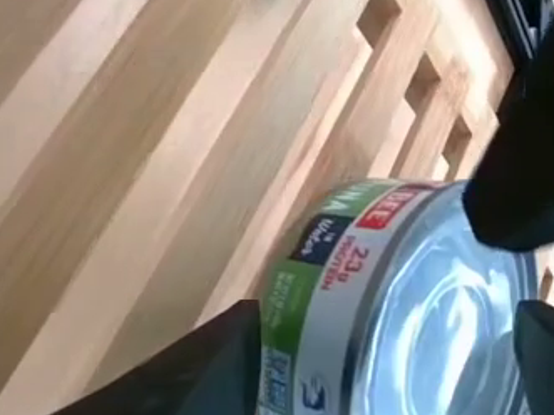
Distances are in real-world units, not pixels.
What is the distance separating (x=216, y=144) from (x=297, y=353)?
4.6 centimetres

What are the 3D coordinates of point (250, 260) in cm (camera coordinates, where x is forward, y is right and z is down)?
(12.3, -0.6, 1.2)

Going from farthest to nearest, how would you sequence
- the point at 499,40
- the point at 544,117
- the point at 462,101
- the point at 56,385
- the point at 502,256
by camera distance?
the point at 499,40
the point at 462,101
the point at 502,256
the point at 56,385
the point at 544,117

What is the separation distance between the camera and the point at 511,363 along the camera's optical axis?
0.139m

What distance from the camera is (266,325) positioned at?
11.6 centimetres

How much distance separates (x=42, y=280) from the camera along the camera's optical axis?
0.315 feet

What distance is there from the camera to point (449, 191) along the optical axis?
114 mm

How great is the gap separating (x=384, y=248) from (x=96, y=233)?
5.3cm

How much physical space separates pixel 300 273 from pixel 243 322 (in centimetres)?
2.4

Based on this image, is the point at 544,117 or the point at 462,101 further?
the point at 462,101

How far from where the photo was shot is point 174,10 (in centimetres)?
11.0

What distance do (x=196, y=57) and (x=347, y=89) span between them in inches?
1.81

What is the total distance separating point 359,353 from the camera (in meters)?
0.098

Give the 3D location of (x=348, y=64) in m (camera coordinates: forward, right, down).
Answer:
(0.143, 0.019, -0.037)

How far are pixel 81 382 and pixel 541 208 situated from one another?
83mm

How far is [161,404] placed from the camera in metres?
0.067

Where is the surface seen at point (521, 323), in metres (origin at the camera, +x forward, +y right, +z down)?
(0.098, 0.047, 0.022)

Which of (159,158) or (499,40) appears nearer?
(159,158)

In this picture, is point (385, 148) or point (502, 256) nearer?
point (502, 256)

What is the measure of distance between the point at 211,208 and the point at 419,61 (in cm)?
8.3

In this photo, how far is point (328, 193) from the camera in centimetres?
13.4

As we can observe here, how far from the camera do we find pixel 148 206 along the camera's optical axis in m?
0.108

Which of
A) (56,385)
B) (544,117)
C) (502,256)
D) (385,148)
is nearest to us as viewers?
(544,117)
